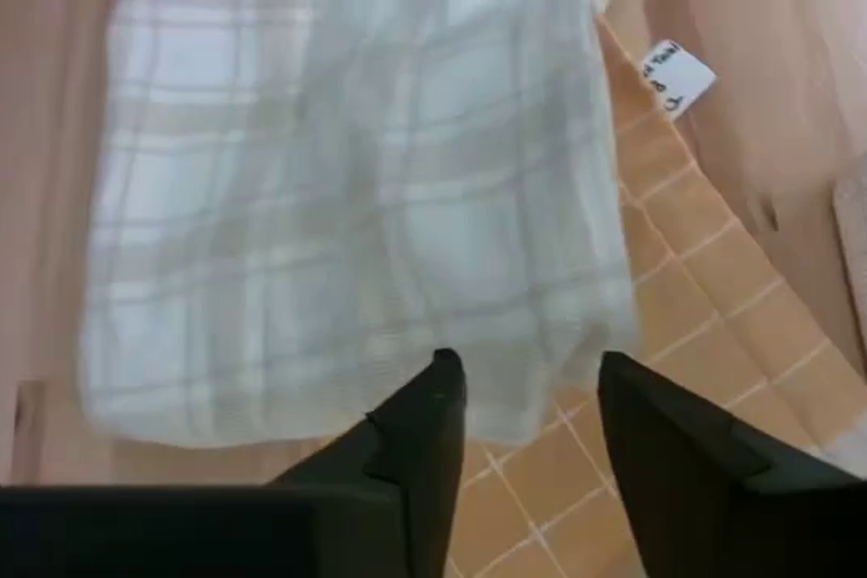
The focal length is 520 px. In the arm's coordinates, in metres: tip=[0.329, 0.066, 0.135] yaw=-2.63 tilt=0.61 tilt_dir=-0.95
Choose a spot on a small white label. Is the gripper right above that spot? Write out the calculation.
Small white label: pixel (679, 76)
Where the gripper would land: (545, 403)
Gap right in the image ≈ 0.074 m
Gap up in the image ≈ 0.167 m
Image right, in the arm's axes = (cos(yaw), sin(yaw)) = (cos(-2.63), sin(-2.63)) = (-0.872, -0.490)
Image up, in the arm's axes = (-sin(yaw), cos(yaw)) = (0.490, -0.872)
Move = gap right · image right + gap up · image up = 0.074 · (-0.872, -0.490) + 0.167 · (0.490, -0.872) = (0.017, -0.182) m
Target = tip + move = (0.329, 0.066) + (0.017, -0.182) = (0.346, -0.116) m
Length of the move = √(0.017² + (-0.182)²) = 0.183 m
Lined up (within 0.02 m)? 0.183 ≥ 0.02, so no
